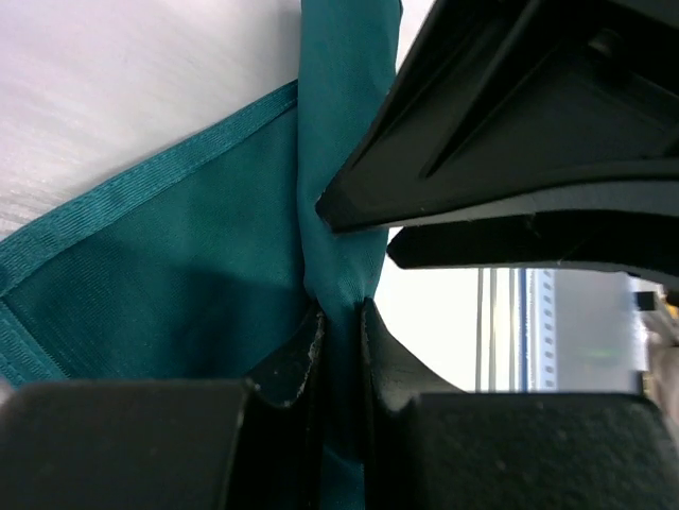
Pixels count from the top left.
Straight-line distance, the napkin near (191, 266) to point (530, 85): 4 inches.
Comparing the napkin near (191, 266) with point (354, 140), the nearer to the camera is the napkin near (191, 266).
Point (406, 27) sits 9 inches from the camera.
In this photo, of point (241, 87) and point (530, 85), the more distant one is point (241, 87).
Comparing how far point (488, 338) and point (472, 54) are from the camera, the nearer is point (472, 54).
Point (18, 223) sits 4 inches from the camera.
